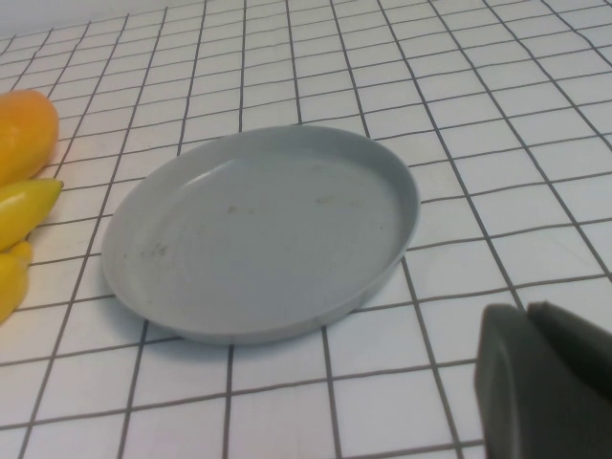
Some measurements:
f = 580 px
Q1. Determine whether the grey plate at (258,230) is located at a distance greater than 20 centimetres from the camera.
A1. yep

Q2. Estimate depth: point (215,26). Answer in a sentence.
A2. The depth is 64.4 centimetres.

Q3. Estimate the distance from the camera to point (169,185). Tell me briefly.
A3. Around 40.0 centimetres.

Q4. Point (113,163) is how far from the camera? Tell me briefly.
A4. Looks like 45.7 centimetres.

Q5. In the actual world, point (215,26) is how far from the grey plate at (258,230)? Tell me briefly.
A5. Just about 37.1 centimetres.

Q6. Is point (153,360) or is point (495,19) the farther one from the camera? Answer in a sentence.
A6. Point (495,19) is the more distant one.

